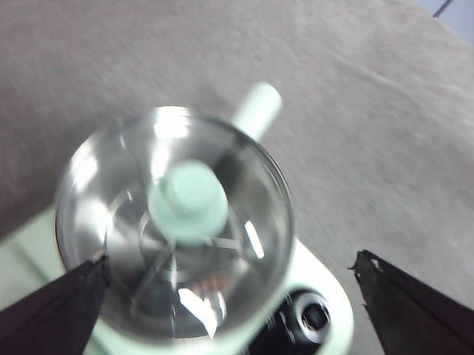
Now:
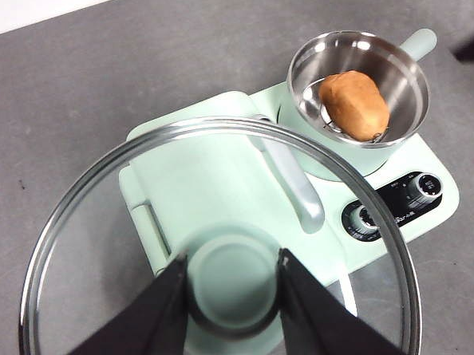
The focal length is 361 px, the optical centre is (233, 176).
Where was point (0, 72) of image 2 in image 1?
out of view
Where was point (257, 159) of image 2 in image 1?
out of view
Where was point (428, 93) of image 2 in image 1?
[285, 201]
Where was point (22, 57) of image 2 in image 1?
out of view
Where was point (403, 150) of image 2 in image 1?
hidden
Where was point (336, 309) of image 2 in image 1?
on the gripper
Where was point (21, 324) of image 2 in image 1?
moved
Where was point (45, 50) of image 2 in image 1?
out of view
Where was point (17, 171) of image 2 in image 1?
out of view
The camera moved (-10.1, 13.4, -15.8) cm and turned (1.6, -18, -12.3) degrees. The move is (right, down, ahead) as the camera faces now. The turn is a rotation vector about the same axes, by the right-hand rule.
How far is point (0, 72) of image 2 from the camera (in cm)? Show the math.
Match in image 1: out of view, so can't triangulate
Depth ≈ 55.6 cm
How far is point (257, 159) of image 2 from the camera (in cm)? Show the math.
Match in image 1: out of view, so can't triangulate
Depth ≈ 41.4 cm
